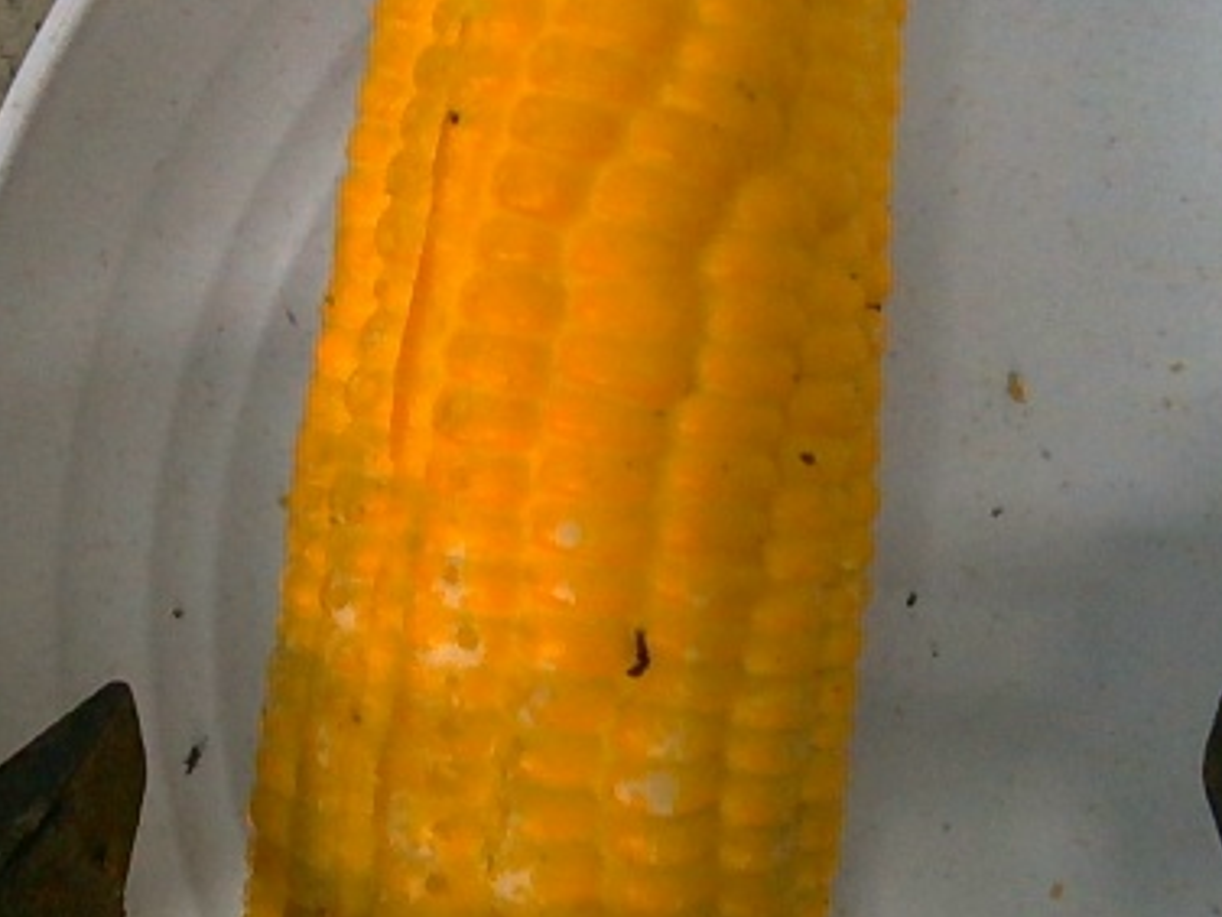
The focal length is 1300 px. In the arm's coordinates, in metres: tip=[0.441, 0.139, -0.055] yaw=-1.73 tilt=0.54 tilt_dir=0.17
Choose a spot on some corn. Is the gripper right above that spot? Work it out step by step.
Corn: pixel (560, 717)
Spot straight below the gripper: (645, 716)
Error right in the picture: about -0.004 m
Error up in the picture: about 0.002 m
Picture right, in the arm's axes = (cos(yaw), sin(yaw)) = (cos(-1.73), sin(-1.73)) = (-0.159, -0.987)
Picture up, in the arm's axes = (-sin(yaw), cos(yaw)) = (0.987, -0.159)
Move = error right * picture right + error up * picture up = -0.004 * (-0.159, -0.987) + 0.002 * (0.987, -0.159) = (0.003, 0.004) m
New position = tip + move = (0.441, 0.139) + (0.003, 0.004) = (0.444, 0.143) m
Length of the move = sqrt(0.003^2 + 0.004^2) = 0.005 m
Lined up (within 0.02 m)? 0.005 < 0.02, so yes
